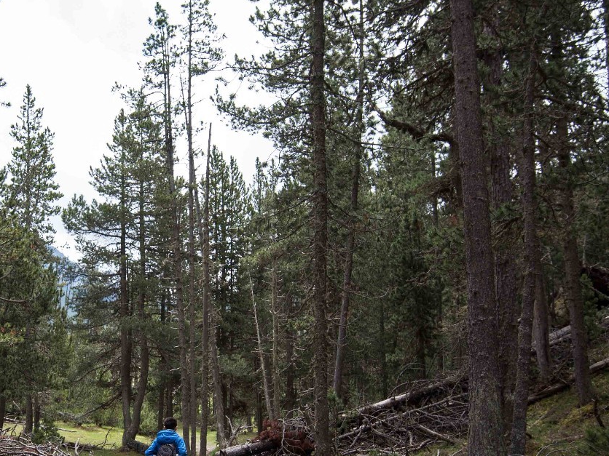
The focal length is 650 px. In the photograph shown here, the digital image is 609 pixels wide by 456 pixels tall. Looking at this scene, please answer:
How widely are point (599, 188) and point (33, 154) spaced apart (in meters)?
29.1

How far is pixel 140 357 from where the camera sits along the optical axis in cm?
3215

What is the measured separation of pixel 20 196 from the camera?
106 feet

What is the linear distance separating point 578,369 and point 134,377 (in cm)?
3639

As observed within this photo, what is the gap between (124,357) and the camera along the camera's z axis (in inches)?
1264

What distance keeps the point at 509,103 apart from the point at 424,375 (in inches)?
533

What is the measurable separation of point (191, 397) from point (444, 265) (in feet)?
51.0

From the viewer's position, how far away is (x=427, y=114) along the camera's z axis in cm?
1419

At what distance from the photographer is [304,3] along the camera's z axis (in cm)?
1313

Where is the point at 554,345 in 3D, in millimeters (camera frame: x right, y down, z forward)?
(6852, 3518, 20883)

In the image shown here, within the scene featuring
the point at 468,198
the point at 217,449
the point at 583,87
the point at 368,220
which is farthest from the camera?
the point at 217,449

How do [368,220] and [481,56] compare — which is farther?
[368,220]

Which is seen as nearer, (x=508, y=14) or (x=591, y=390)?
(x=508, y=14)

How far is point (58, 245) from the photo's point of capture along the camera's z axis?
117 ft

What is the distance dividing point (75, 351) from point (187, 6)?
17.8m

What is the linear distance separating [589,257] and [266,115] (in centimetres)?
1466

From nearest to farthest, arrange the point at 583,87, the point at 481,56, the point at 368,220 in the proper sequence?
the point at 583,87
the point at 481,56
the point at 368,220

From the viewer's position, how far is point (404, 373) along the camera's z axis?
1001 inches

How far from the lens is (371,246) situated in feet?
76.8

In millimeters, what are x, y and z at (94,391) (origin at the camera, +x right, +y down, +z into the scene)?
(-13061, 10255, 38131)

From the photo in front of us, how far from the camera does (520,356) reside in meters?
11.1

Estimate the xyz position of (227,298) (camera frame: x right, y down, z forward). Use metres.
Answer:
(-4.46, 4.03, 36.51)

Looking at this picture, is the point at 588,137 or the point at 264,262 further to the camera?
the point at 264,262
